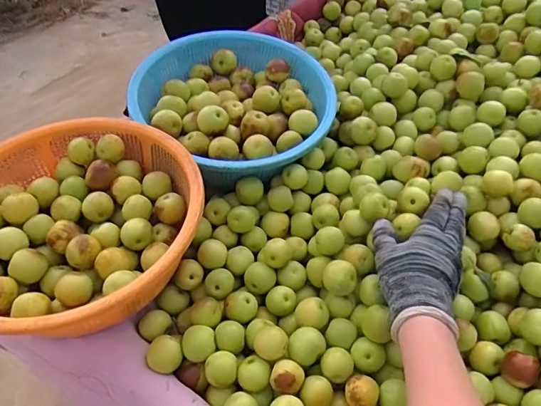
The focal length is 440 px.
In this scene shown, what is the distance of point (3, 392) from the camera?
0.815 meters

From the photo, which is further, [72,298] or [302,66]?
[302,66]

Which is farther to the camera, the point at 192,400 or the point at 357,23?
the point at 357,23

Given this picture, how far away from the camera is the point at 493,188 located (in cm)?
51.2

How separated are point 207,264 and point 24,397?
1.822 ft

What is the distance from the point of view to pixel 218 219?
525 mm

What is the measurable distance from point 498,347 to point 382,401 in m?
0.128

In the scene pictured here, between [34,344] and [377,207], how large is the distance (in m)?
0.378

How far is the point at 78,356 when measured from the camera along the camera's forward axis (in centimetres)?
43.8

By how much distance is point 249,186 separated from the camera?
0.538 metres

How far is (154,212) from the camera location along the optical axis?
0.489 m

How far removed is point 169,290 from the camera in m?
0.483

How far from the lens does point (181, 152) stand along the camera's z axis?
19.10 inches

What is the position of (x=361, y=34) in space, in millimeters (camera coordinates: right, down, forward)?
(166, -307, 810)

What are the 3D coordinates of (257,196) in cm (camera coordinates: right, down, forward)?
(-1.6, -0.8, 54.2)

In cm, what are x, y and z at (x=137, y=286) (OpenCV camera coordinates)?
(-11.2, 7.1, 37.6)

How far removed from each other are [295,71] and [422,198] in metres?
0.288

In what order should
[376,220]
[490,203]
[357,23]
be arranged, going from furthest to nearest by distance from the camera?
1. [357,23]
2. [490,203]
3. [376,220]

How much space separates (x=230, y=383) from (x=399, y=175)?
0.308m

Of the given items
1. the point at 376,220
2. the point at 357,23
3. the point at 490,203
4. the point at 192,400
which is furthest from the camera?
the point at 357,23

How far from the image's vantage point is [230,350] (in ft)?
1.427

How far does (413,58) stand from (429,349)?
48.1 cm

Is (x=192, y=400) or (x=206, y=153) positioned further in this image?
(x=206, y=153)
